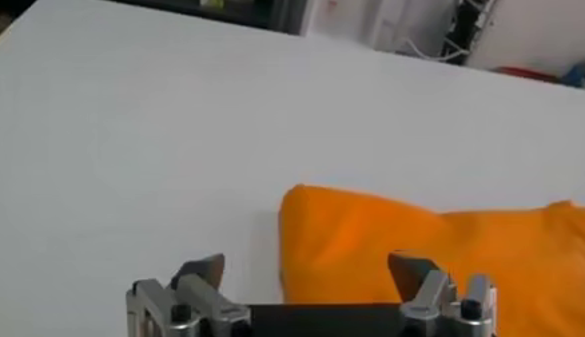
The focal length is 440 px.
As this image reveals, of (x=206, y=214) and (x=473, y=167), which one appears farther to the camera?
(x=473, y=167)

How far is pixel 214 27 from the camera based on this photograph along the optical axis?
0.578 metres

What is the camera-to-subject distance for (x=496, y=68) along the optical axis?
2.236 m

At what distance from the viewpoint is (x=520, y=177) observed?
0.454 metres

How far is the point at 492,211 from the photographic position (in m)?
0.340

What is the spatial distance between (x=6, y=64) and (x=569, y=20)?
2.446 meters

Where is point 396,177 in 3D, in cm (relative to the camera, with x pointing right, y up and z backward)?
(9.5, -0.8, -40.3)

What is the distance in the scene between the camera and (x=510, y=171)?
0.457 meters

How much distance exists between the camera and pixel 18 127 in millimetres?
338

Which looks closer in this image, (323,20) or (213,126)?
(213,126)

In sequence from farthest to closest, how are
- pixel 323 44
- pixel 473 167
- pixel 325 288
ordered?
pixel 323 44 → pixel 473 167 → pixel 325 288

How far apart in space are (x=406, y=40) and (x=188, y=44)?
1.714 m

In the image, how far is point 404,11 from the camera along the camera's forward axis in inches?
64.95

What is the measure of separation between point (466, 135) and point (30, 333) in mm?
450

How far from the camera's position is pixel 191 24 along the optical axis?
567 millimetres

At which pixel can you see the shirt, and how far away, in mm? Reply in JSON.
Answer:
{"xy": [501, 270], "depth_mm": 302}

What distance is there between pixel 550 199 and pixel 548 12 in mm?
2063

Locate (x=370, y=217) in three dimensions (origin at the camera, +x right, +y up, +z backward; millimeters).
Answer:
(54, -34, -305)
